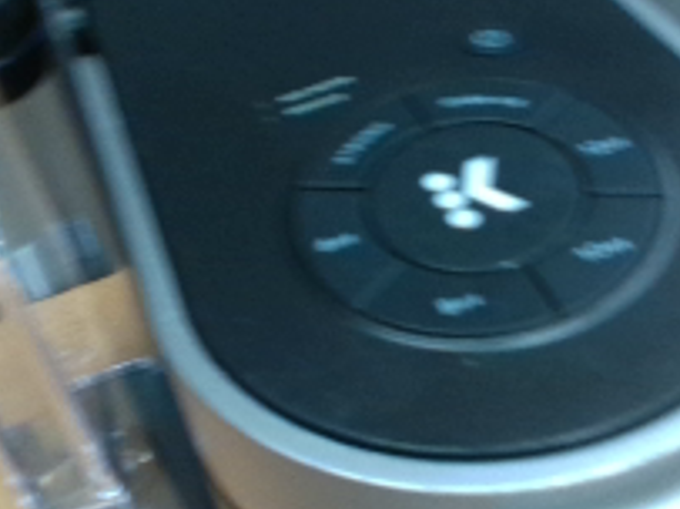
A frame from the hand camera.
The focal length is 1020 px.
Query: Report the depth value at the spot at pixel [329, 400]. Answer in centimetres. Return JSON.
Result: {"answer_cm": 15.5}
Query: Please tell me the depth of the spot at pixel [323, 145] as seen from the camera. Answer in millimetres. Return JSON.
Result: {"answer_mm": 195}
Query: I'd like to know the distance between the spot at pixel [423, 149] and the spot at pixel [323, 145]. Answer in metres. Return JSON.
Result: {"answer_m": 0.020}
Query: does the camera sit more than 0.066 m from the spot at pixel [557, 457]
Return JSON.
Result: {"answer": true}
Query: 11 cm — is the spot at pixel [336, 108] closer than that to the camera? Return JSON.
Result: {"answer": false}
